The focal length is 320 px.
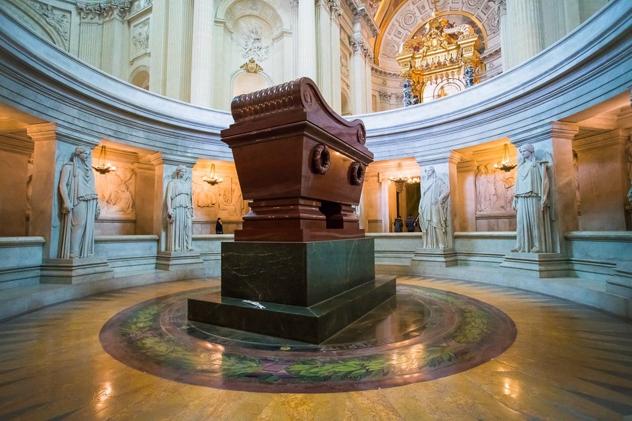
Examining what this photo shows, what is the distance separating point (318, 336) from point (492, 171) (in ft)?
26.7

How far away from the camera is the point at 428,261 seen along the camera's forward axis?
7438mm

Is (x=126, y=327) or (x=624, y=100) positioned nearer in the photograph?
(x=126, y=327)

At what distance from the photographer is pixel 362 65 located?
18188 mm

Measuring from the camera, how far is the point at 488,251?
23.2 feet

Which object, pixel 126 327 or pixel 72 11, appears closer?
pixel 126 327

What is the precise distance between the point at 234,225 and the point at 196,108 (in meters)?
3.71

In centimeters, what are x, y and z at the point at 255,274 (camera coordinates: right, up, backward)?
(-55, -58, -290)

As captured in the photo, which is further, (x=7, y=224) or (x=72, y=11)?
(x=72, y=11)

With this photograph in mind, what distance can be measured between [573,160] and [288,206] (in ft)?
25.0

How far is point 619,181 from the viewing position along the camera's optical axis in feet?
21.2

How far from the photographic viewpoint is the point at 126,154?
27.7ft

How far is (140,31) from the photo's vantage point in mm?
14070

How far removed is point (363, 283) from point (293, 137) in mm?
1958

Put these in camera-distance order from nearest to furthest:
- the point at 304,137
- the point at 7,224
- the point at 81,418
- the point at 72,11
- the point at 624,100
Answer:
1. the point at 81,418
2. the point at 304,137
3. the point at 624,100
4. the point at 7,224
5. the point at 72,11

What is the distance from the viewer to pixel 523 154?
231 inches

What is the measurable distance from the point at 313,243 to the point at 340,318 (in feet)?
2.27

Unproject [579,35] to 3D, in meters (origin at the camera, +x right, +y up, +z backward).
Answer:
(4.36, 2.89, -5.27)

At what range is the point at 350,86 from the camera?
18109mm

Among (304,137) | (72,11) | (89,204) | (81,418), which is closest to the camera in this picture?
(81,418)

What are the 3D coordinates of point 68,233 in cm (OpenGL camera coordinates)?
(-421, -39, -543)

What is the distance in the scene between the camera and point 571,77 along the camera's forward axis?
5.26 metres

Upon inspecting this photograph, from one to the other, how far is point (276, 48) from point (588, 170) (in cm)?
1216
